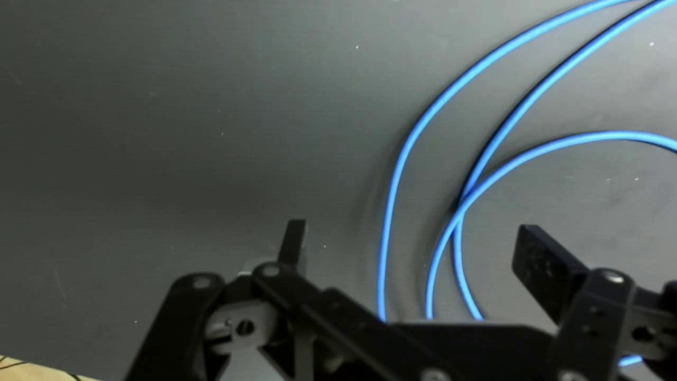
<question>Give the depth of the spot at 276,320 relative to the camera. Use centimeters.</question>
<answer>11.0 cm.</answer>
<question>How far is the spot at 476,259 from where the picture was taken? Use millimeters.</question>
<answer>296 mm.</answer>
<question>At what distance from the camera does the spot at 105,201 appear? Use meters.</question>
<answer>0.297 m.</answer>
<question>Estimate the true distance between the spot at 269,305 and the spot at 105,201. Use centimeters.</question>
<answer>25.1 cm.</answer>
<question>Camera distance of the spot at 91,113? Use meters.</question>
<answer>0.274 m.</answer>
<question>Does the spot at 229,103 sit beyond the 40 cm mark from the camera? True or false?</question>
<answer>False.</answer>
